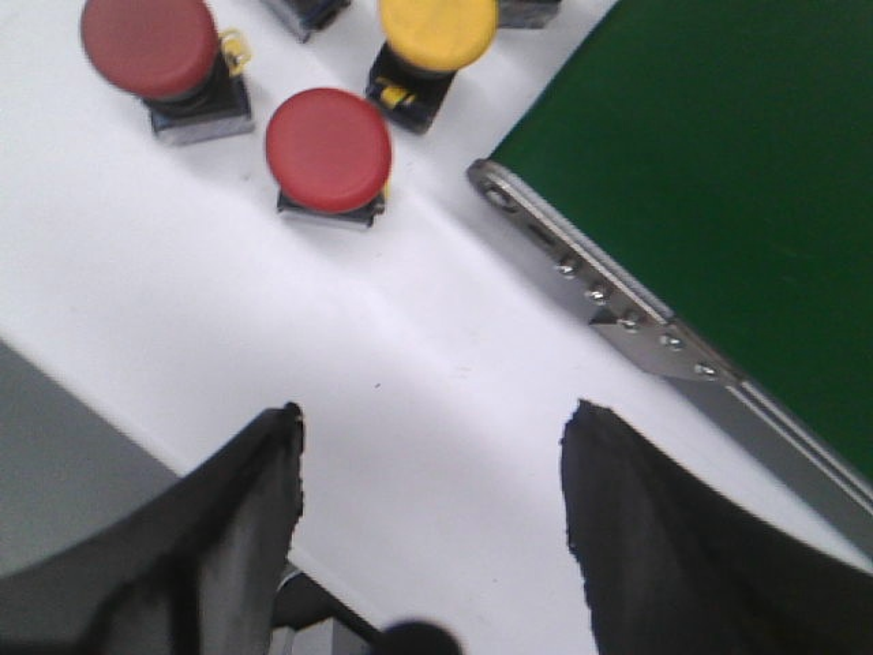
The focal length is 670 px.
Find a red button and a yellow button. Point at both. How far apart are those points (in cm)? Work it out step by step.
Red button: at (329, 143), depth ≈ 20.2 cm
Yellow button: at (441, 34), depth ≈ 20.9 cm
Gap in the image plane ≈ 4.9 cm
Depth gap = 20.9 - 20.2 = 0.7 cm
Total distance = √(gap in the image plane² + depth gap²) = √(4.9² + 0.7²) = 4.9 cm
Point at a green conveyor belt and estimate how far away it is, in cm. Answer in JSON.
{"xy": [701, 137], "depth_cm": 22.6}
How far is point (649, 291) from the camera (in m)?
0.220
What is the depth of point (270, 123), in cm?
20.2
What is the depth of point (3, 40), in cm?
25.7
